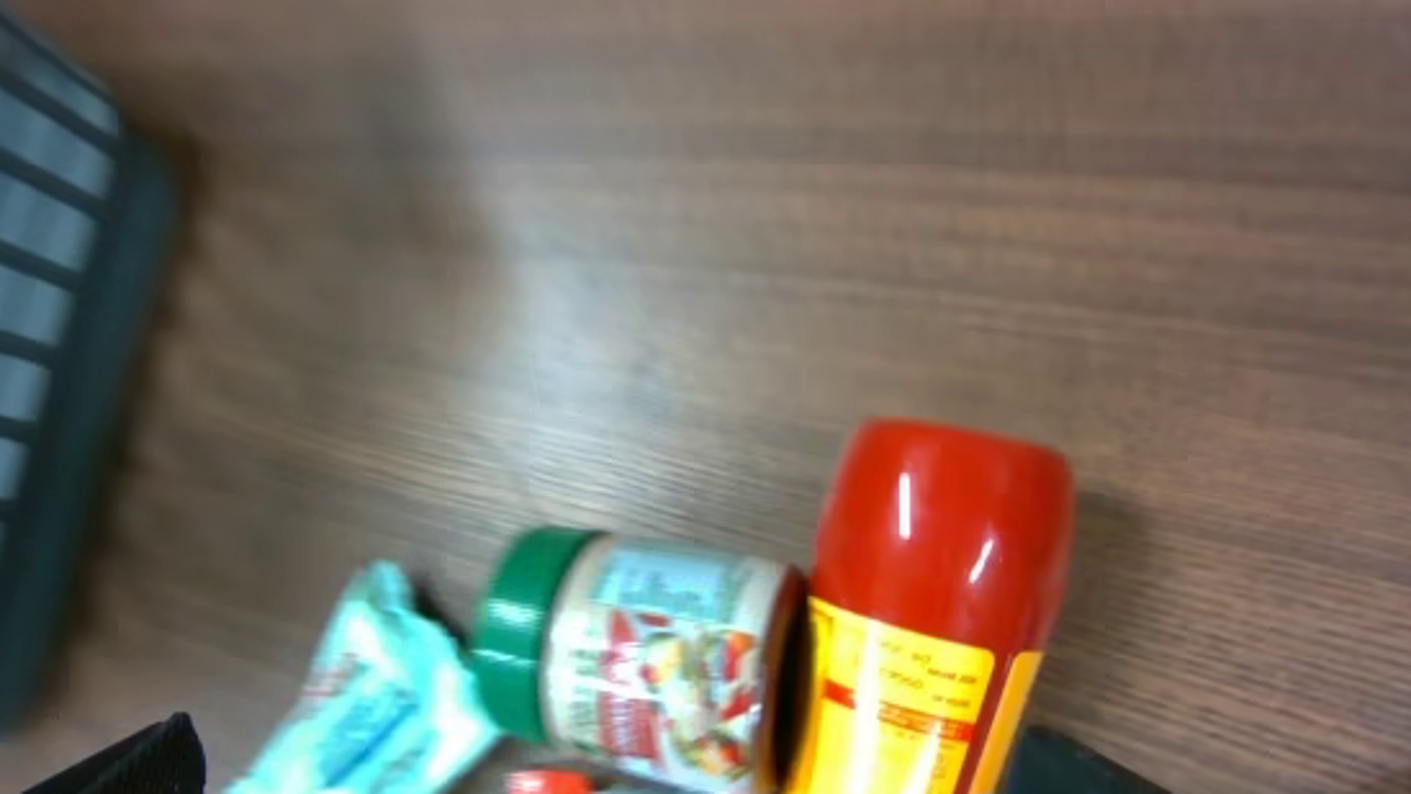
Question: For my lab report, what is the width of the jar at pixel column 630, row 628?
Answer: 3.3 inches

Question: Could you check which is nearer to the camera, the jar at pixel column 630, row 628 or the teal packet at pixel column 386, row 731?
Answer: the jar

